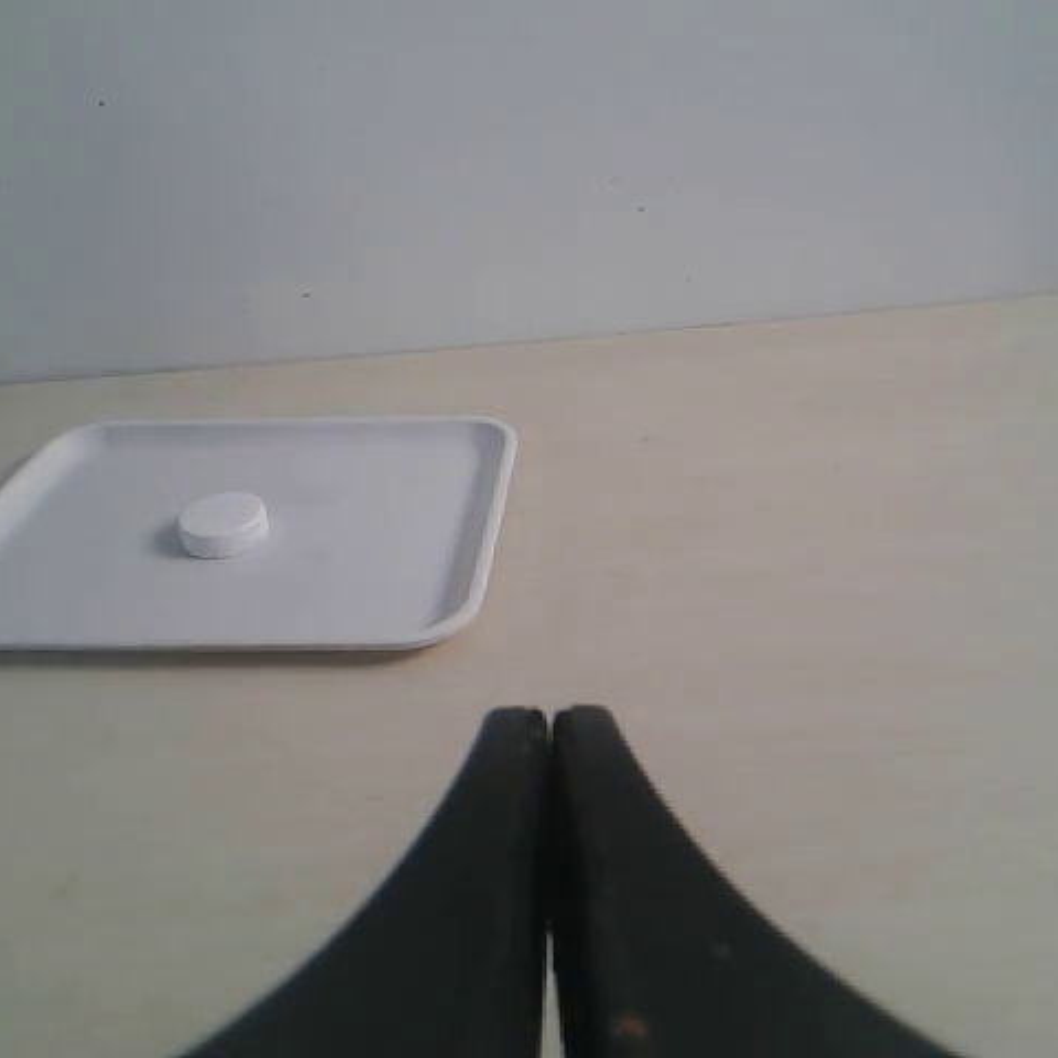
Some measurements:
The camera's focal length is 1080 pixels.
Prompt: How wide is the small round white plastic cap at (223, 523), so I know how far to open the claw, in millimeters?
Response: 42 mm

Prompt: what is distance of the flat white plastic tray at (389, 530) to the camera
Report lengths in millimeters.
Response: 514 mm

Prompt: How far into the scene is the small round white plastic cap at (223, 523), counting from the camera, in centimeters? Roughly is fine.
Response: 51 cm

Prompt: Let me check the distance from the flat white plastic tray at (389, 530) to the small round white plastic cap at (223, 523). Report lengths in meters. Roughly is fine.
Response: 0.08 m

